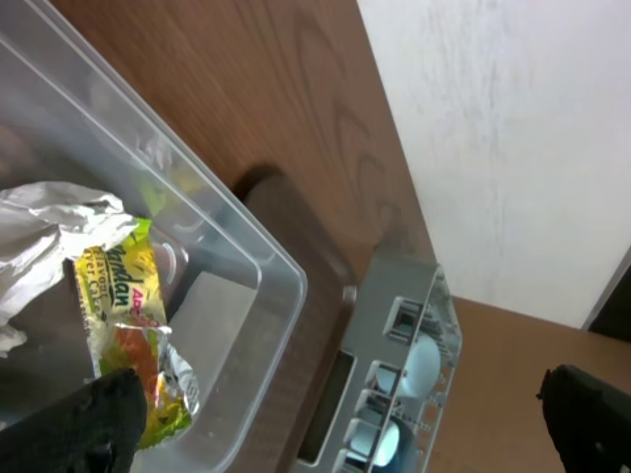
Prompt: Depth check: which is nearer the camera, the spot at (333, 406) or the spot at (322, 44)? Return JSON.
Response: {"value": "spot at (322, 44)"}

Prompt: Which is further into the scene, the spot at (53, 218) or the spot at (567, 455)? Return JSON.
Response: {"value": "spot at (53, 218)"}

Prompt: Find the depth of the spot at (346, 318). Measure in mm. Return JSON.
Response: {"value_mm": 596}

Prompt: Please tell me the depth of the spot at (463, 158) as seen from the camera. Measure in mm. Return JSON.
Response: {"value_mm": 628}

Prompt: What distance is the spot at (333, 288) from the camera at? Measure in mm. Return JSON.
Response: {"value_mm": 546}

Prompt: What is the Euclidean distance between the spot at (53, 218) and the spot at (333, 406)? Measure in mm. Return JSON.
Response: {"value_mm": 462}

